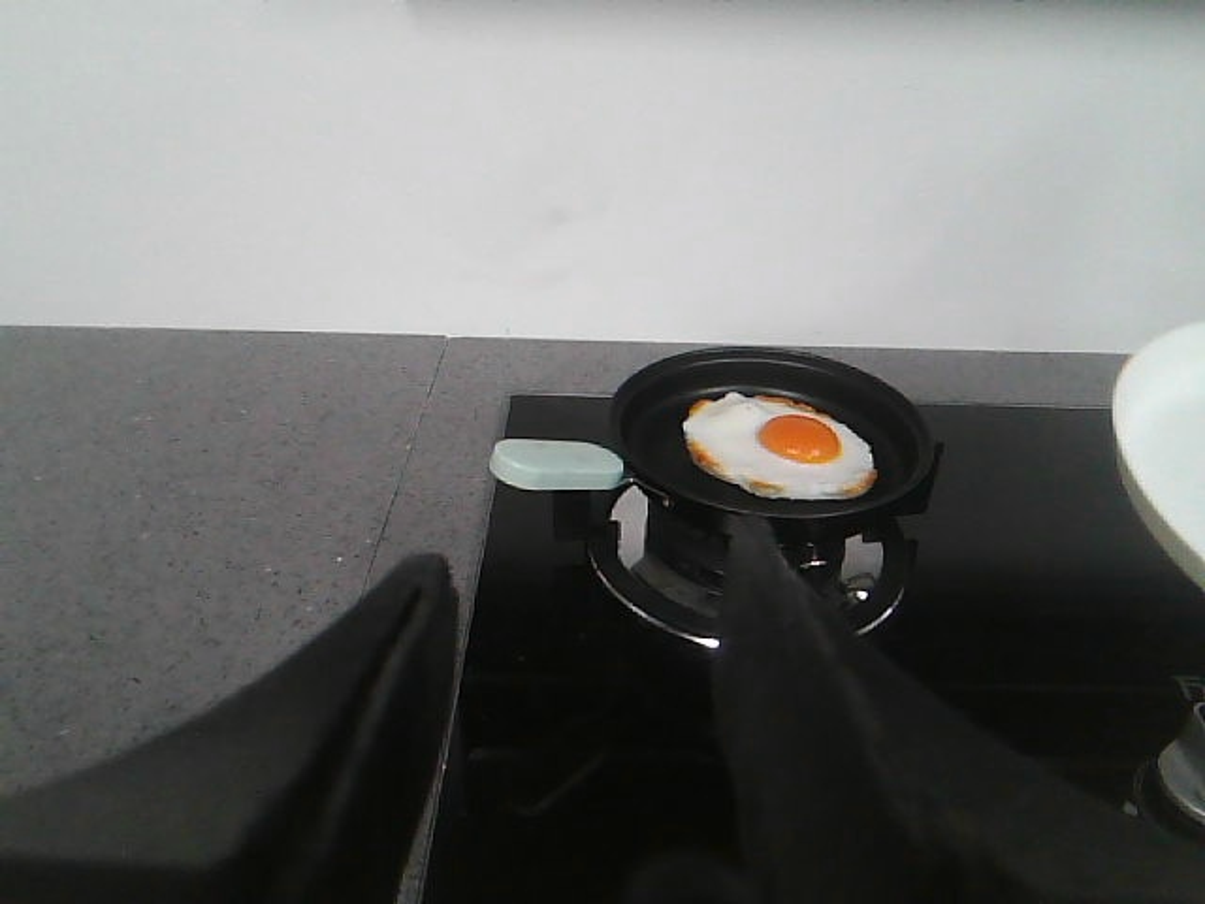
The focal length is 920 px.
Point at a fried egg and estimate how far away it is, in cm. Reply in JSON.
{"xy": [776, 447], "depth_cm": 47.8}
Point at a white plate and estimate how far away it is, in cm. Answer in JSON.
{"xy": [1160, 385], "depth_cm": 35.2}
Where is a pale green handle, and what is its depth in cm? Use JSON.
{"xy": [520, 462], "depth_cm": 39.2}
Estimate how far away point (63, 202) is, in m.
0.698
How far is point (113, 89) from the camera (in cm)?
65.5
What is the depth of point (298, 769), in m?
0.069
